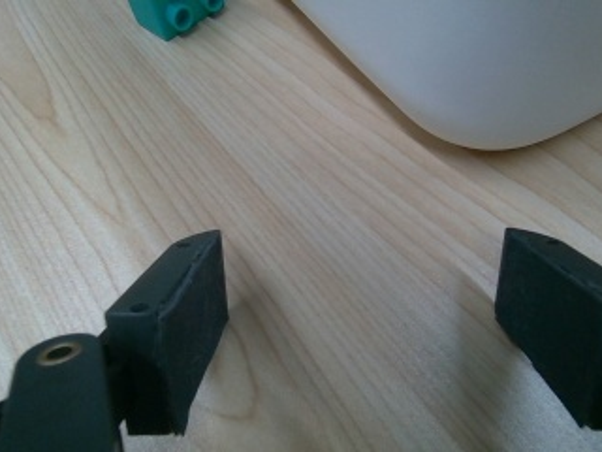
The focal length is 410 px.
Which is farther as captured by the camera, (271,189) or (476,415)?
(271,189)

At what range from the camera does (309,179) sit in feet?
0.42

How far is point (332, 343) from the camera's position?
0.10 m

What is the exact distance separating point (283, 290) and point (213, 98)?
0.08 meters

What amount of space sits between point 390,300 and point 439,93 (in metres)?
0.06

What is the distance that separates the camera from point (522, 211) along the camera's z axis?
0.383 ft

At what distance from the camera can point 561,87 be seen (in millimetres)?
105

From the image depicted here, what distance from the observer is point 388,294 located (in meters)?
0.11

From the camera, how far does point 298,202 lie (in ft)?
0.40

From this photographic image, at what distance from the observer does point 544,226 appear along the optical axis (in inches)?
4.49

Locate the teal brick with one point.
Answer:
[177, 16]

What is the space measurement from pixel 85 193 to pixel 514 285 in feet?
0.40

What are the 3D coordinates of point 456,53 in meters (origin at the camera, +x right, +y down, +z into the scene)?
(0.039, -0.043, 0.099)

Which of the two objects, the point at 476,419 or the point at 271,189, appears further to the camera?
the point at 271,189

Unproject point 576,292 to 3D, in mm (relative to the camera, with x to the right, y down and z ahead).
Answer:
(45, 11, 64)

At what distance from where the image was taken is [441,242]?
113 millimetres

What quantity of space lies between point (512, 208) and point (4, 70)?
186 millimetres

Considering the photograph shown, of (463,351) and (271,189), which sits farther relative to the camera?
(271,189)
